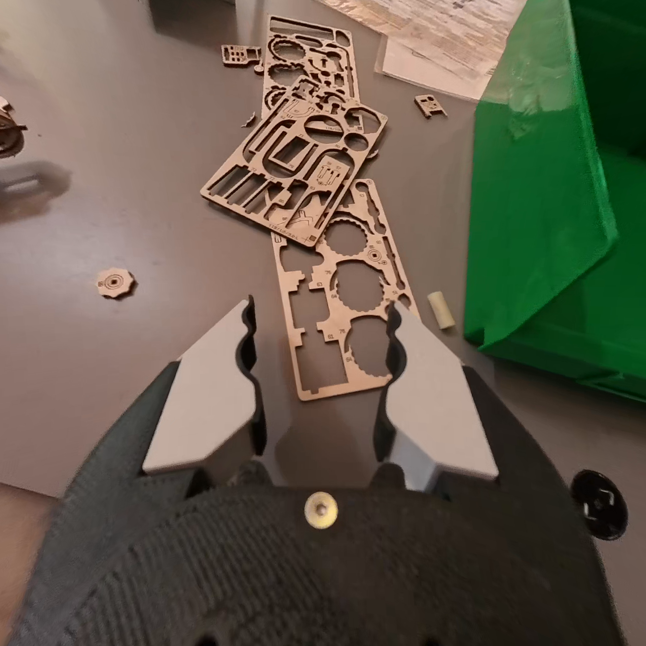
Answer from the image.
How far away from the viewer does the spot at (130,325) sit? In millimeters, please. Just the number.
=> 161
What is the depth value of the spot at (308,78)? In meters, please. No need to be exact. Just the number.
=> 0.25
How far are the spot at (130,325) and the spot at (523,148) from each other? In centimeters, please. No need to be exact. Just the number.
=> 26
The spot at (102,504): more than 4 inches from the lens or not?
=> no
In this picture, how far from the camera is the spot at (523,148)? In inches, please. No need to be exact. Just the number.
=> 6
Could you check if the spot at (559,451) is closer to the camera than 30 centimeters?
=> yes
